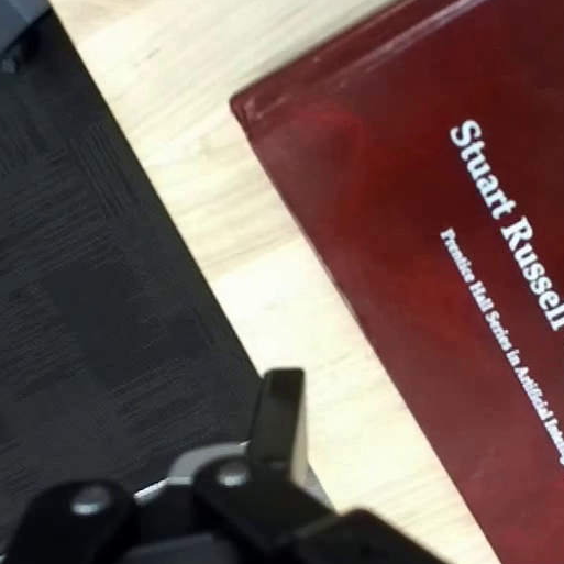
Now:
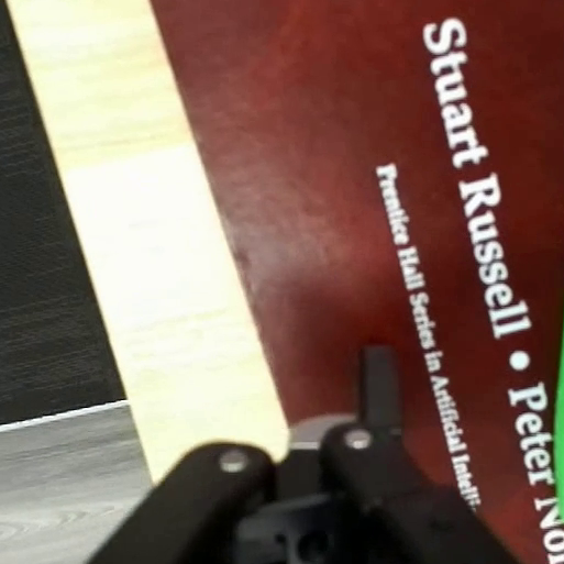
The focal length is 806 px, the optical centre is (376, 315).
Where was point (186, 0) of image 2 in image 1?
[284, 156]
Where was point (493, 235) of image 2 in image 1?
[534, 259]
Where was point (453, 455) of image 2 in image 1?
[545, 421]
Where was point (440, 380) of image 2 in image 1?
[521, 370]
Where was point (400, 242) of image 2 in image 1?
[469, 280]
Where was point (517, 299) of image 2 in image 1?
[562, 299]
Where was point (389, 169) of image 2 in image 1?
[449, 232]
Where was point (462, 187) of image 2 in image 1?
[503, 231]
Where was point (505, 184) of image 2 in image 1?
[533, 221]
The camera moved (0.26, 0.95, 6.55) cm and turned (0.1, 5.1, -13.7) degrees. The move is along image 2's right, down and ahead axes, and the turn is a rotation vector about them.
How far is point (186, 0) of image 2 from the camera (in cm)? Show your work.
Match in image 1: (284, 156)
Lens distortion: small
Corrected for the turn = (284, 156) rotated by (-0.1, -5.1, 13.7) degrees = (252, 129)
Disparity in y = 129 - 0 = 129 px
Pixels from centre = 129 - 315 = -186 px
Depth = (focal length * move down - pixels from centre * move ahead) / disparity = (806 * 0.95 - (-186) * 6.55) / 129 = (765.7 - (-1218.3)) / 129 = 1984 / 129 = 15.4 cm
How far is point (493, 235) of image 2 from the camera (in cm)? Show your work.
Match in image 1: (534, 259)
Lens distortion: small
Corrected for the turn = (534, 259) rotated by (-0.1, -5.1, 13.7) degrees = (470, 291)
Disparity in y = 291 - 235 = 56 px
Pixels from centre = 291 - 315 = -24 px
Depth = (focal length * move down - pixels from centre * move ahead) / disparity = (806 * 0.95 - (-24) * 6.55) / 56 = (765.7 - (-157.2)) / 56 = 922.9 / 56 = 16.5 cm
